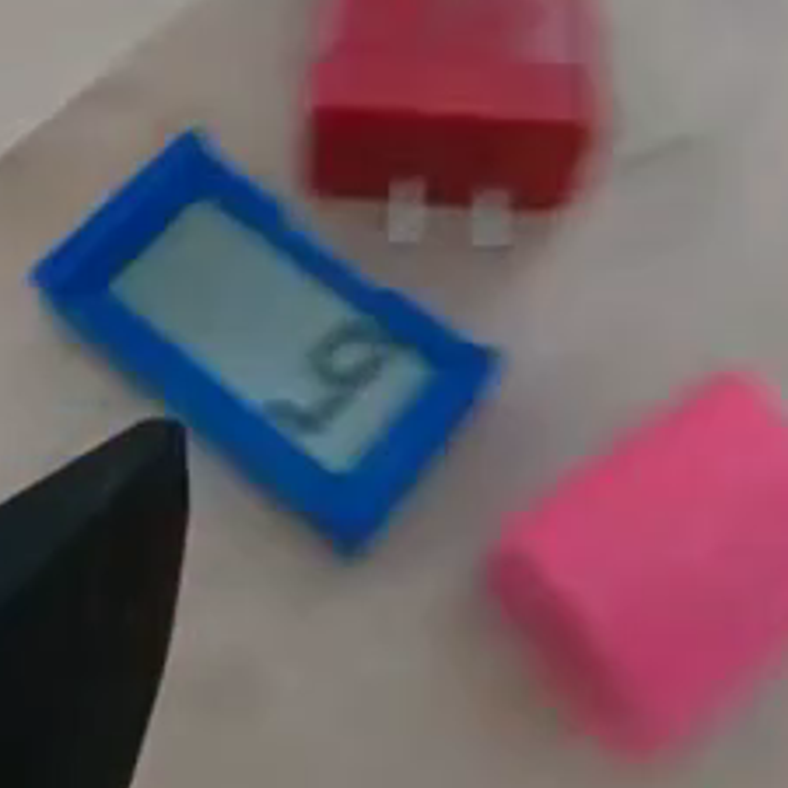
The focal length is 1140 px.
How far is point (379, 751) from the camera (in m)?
0.154
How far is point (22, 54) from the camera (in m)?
0.201
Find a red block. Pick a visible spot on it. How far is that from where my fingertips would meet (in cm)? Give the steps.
Where the fingertips would meet: at (503, 456), depth ≈ 11.0 cm
Red block: at (460, 15), depth ≈ 17.6 cm
Ahead = object depth − fingertip depth = 17.6 − 11.0 = 6.6 cm
Right of the fingertips ≈ 0.0 cm
Down from the fingertips ≈ -5.7 cm
Total distance = √(ahead² + right² + down²) = √(6.6² + 0.0² + (-5.7)²) = 8.7 cm
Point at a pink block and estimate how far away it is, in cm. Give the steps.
Location: (674, 558)
Edges: (608, 452), (766, 671)
Span in pixels = √((766 − 608)² + (671 − 452)²) = 270 px
Actual span ≈ 3.2 cm
Depth = focal length × actual span / span in pixels = 1140 × 3.2 / 270 = 13.5 cm
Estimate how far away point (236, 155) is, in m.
0.194
